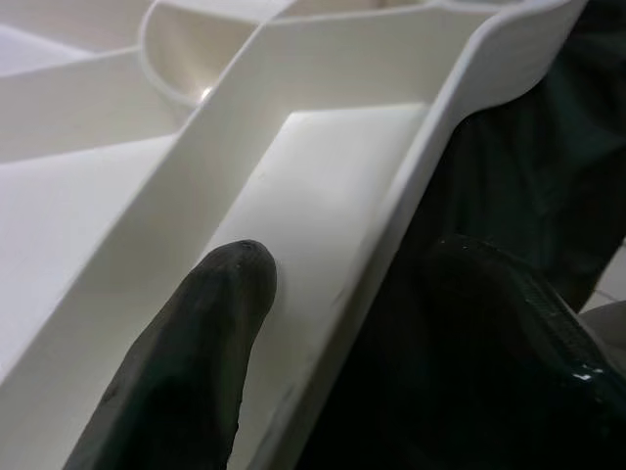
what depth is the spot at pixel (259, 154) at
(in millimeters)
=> 139
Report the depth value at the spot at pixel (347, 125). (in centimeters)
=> 13.2
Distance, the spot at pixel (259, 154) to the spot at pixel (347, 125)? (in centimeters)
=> 3.2
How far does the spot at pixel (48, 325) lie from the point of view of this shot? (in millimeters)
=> 93
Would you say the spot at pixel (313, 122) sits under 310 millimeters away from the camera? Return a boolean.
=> True
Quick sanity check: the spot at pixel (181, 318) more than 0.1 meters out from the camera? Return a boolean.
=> False
